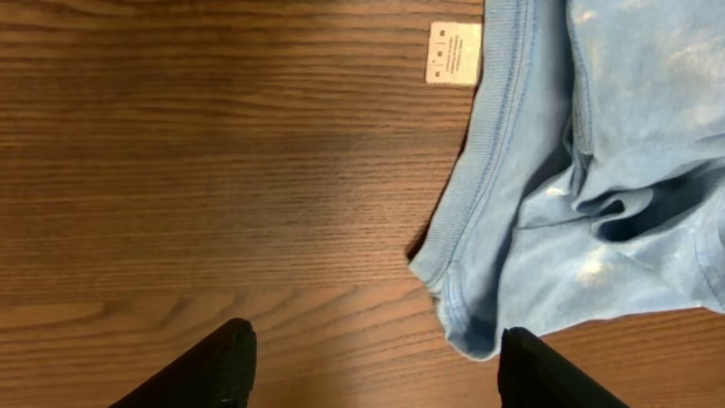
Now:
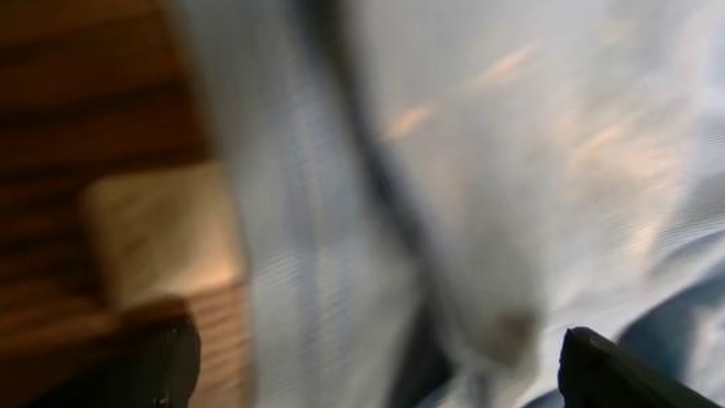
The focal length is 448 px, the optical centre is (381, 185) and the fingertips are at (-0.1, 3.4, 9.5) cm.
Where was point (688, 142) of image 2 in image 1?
out of view
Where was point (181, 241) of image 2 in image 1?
[456, 59]
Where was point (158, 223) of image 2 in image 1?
[453, 47]
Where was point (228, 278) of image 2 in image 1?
[472, 83]
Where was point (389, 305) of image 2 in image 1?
[544, 123]
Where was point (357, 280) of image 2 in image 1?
[530, 103]
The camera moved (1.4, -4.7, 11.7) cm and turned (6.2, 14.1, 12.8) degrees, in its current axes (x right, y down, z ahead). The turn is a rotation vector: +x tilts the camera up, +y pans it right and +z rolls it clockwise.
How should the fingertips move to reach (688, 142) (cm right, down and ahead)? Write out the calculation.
Match in image 1: out of view, so can't triangulate
Depth ~ 12.4 cm
Right of the camera = (x - centre x) * depth / focal length = (688 - 381) * 12.4 / 448 = 8.5 cm
Down from the camera = (y - centre y) * depth / focal length = (142 - 185) * 12.4 / 448 = -1.2 cm
From the fingertips = (right, down, depth) - fingertips = (8.5, -1.2, 12.4) - (-0.1, 3.4, 9.5) = (8.6, -4.6, 2.9) cm
Between the fingers? no
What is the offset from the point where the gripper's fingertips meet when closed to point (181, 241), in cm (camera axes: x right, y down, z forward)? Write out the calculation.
Match in image 1: (456, 59)
Lens distortion: small
Corrected for the turn = (456, 59) rotated by (-6.2, -14.1, -12.8) degrees = (322, 109)
Parallax in x = 322 - 181 = 141 px
Pixels from centre = 322 - 381 = -59 px
Depth = (focal length * move right - pixels from centre * move ahead) / parallax = (448 * 1.4 - (-59) * 11.7) / 141 = (627.2 - (-690.3)) / 141 = 1317.5 / 141 = 9.3 cm
Right of the camera = (x - centre x) * depth / focal length = (181 - 381) * 9.3 / 448 = -4.2 cm
Down from the camera = (y - centre y) * depth / focal length = (241 - 185) * 9.3 / 448 = 1.2 cm
From the fingertips = (right, down, depth) - fingertips = (-4.2, 1.2, 9.3) - (-0.1, 3.4, 9.5) = (-4.1, -2.2, -0.2) cm
Between the fingers? no
